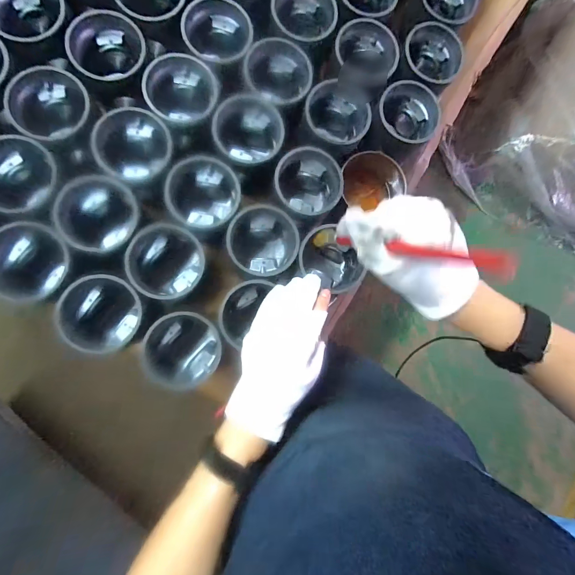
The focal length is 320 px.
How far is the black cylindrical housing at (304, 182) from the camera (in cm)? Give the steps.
Edge pixels: (307, 146), (307, 218)
Real size ≈ 10.1 cm
Size in pixels = 218 − 146 = 72 px
Distance = focal length × real size ÷ size in pixels = 320 × 10.1 ÷ 72 = 44.9 cm
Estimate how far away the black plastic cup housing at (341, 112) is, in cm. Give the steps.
Edge pixels: (303, 113), (371, 112)
Real size ≈ 9.7 cm
Size in pixels = √((371 − 303)² + (113 − 112)²) = 68 px
Distance = focal length × real size ÷ size in pixels = 320 × 9.7 ÷ 68 = 45.6 cm
